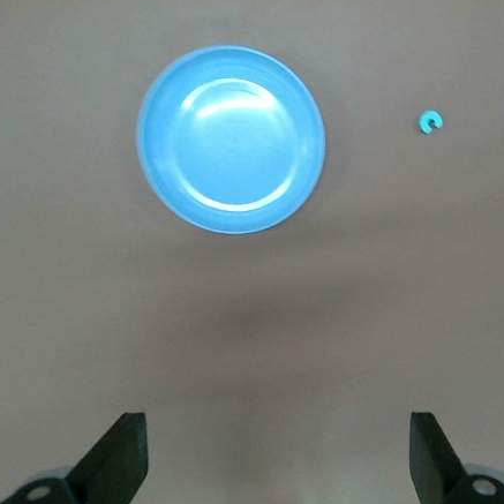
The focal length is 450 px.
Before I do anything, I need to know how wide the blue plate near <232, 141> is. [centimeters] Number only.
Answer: 19.9
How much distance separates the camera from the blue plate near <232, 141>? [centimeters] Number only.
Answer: 49.7
